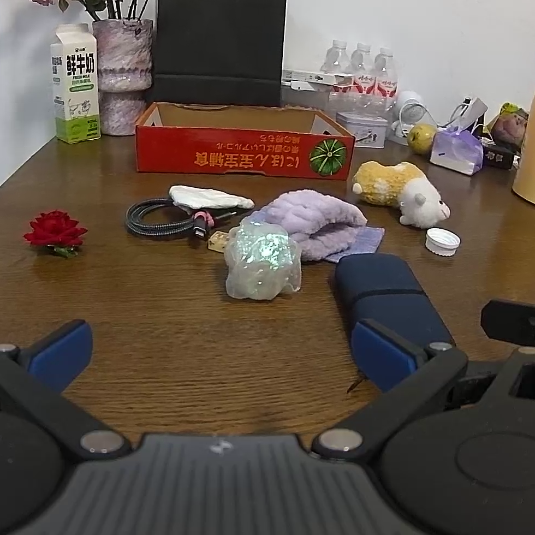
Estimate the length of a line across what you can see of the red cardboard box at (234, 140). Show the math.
True span ~ 32.8 cm
Endpoints: (136, 136), (353, 145)
Apparent span = sqrt((353 - 136)**2 + (145 - 136)**2) = 217 px
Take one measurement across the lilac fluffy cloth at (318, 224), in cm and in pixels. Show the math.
True span ~ 8.7 cm
Endpoints: (281, 195), (348, 248)
Apparent span = sqrt((348 - 281)**2 + (248 - 195)**2) = 85 px
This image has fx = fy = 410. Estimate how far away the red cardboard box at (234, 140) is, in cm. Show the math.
Depth = focal length * true span / apparent span = 410 * 32.8 / 217 = 62.0 cm
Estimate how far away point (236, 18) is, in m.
0.74
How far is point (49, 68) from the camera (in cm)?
84.4
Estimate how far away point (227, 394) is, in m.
0.24
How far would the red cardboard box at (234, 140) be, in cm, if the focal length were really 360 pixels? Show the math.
Depth = focal length * true span / apparent span = 360 * 32.8 / 217 = 54.4 cm
